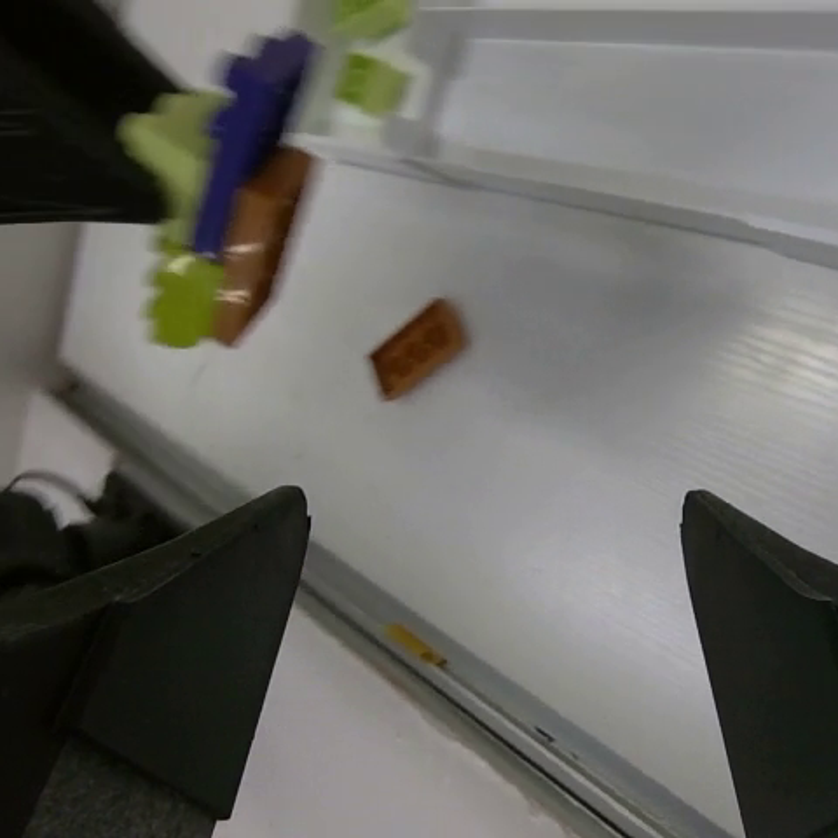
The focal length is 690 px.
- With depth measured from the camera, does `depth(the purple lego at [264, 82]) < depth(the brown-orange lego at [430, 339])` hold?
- Yes
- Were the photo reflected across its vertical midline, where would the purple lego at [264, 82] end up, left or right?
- Right
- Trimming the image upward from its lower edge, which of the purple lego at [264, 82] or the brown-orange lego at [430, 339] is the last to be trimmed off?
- The purple lego
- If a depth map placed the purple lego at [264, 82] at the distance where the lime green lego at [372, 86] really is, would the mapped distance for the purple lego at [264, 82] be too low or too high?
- Too high
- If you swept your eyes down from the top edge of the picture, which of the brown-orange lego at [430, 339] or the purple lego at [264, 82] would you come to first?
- The purple lego
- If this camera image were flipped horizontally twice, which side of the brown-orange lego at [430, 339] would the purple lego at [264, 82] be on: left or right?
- Left
